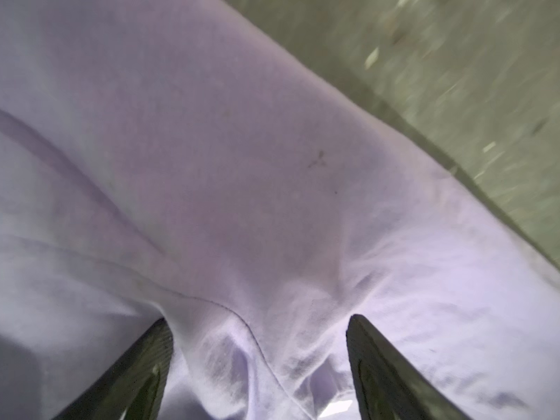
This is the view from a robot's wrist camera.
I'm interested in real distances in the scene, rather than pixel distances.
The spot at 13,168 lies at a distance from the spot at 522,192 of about 0.247 m.
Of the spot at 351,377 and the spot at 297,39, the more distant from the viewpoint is the spot at 351,377.
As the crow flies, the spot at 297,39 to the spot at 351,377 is 0.157 m.
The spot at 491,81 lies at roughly 0.123 m from the camera.
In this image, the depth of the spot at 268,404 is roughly 0.126 m.
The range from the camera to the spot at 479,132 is 0.129 m.
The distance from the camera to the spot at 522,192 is 0.156 m.
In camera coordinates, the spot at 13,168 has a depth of 0.067 m.
